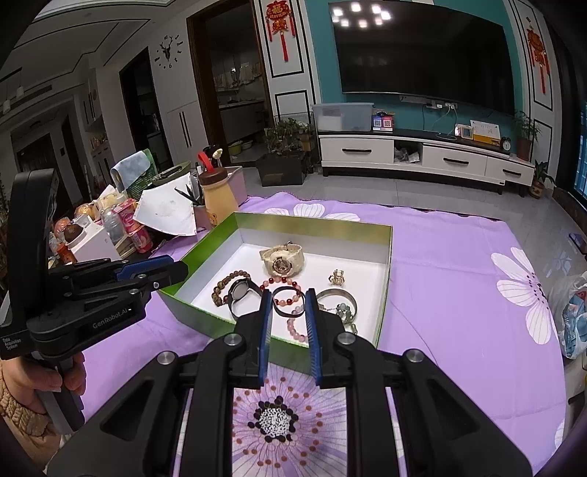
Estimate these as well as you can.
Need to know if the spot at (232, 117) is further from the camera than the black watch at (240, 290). Yes
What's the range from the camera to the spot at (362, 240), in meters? Approx. 0.328 m
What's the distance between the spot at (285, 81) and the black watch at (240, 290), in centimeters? Approx. 209.5 cm
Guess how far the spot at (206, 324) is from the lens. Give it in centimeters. Approx. 24.0 cm
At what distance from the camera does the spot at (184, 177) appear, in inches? Approx. 21.1 in
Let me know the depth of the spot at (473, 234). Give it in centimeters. Approx. 35.3 cm
